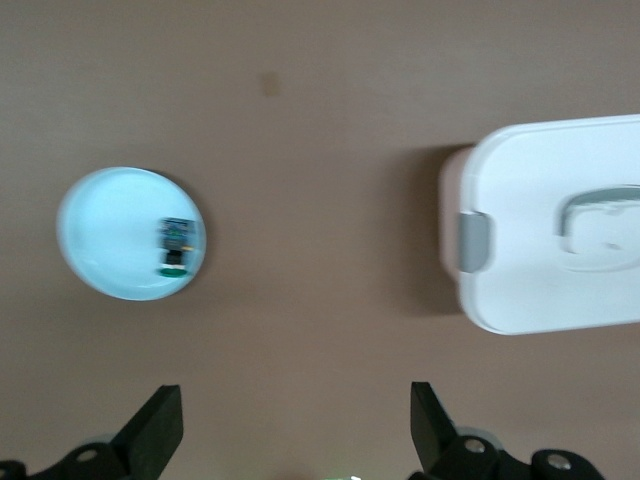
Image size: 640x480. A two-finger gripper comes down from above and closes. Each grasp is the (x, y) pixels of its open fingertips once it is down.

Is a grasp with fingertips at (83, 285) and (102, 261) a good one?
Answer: Yes

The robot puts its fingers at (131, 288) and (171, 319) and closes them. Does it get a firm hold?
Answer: No

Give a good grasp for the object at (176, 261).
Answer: [[158, 233], [204, 206]]

